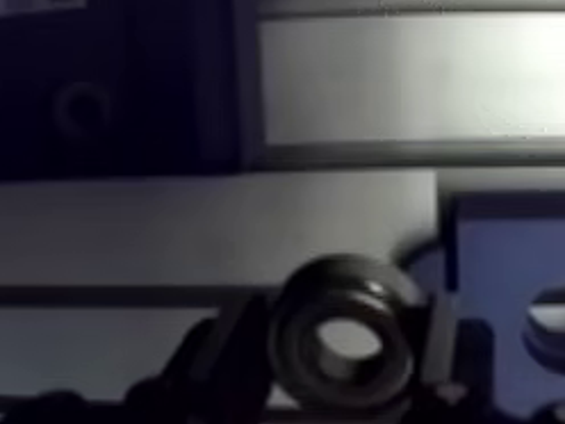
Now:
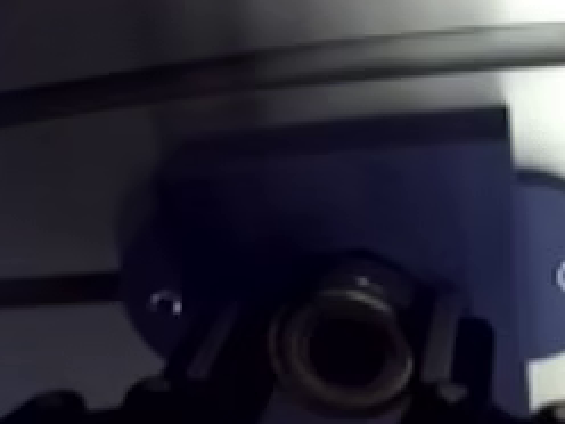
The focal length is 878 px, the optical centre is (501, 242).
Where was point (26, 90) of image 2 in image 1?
[317, 143]
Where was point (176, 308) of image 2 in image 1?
hidden
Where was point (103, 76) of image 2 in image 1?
[386, 140]
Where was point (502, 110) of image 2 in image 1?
out of view
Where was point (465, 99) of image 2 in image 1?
out of view
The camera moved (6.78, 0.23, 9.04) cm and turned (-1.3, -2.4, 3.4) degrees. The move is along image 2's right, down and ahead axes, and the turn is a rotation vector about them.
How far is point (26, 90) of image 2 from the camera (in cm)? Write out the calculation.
Same point in image 1: (317, 143)
Lens distortion: too large to triangulate
Depth ≈ 19.2 cm
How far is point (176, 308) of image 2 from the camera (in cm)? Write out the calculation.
Same point in image 1: hidden, so can't triangulate
Depth ≈ 19.8 cm
